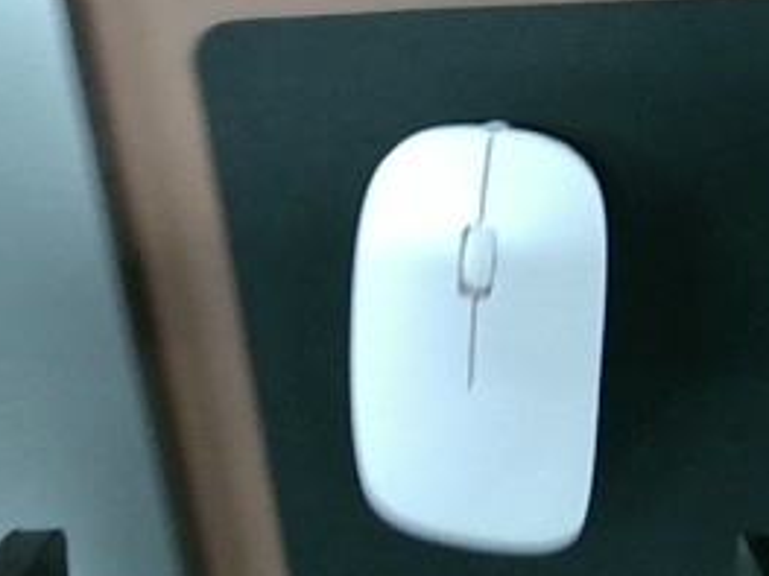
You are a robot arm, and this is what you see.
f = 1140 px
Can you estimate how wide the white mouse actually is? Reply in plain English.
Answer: The width across the white mouse works out to 56 mm.
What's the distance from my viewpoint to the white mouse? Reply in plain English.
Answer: The white mouse is at a depth of 249 mm.
